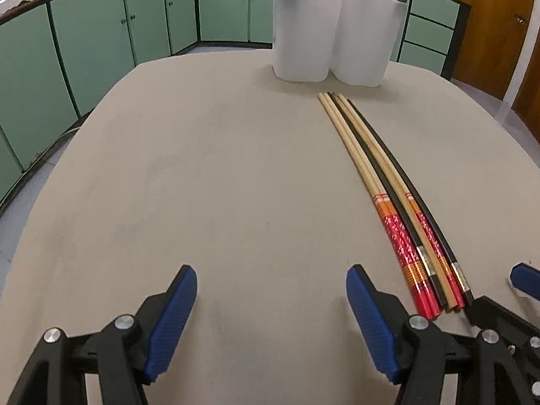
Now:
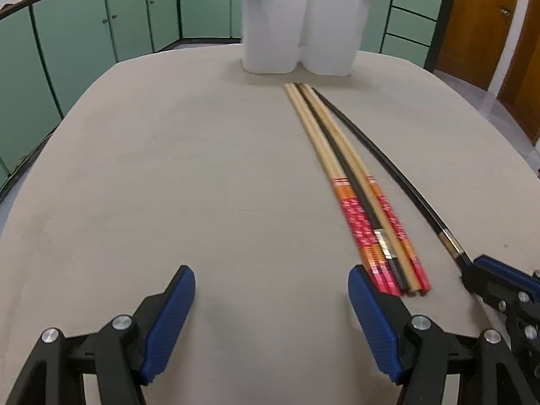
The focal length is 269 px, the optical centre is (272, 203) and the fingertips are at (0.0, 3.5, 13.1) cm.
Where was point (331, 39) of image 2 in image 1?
[362, 48]
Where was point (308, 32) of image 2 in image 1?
[340, 41]
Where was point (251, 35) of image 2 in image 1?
[284, 42]
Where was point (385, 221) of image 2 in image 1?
[425, 239]
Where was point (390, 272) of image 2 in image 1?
[431, 289]
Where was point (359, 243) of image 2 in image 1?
[402, 260]
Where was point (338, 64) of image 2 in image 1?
[369, 74]
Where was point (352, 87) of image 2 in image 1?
[381, 99]
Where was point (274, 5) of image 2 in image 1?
[308, 12]
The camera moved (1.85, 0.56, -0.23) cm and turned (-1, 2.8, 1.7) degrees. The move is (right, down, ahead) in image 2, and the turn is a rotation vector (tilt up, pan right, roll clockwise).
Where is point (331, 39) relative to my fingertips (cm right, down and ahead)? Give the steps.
Same point in image 1: (362, 48)
Lens distortion: too large to triangulate
Estimated depth: about 25.9 cm
Right of the camera: about 6.7 cm
Down from the camera: about -18.7 cm
From the fingertips = (right, down, depth) - fingertips = (6.7, -18.7, 25.9) - (0.0, 3.5, 13.1) = (6.7, -22.2, 12.8) cm
Between the fingers? no
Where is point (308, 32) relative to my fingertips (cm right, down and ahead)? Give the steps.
Same point in image 1: (340, 41)
Lens distortion: too large to triangulate
Estimated depth: about 25.9 cm
Right of the camera: about 4.1 cm
Down from the camera: about -19.4 cm
From the fingertips = (right, down, depth) - fingertips = (4.1, -19.4, 25.9) - (0.0, 3.5, 13.1) = (4.1, -22.9, 12.8) cm
Between the fingers? no
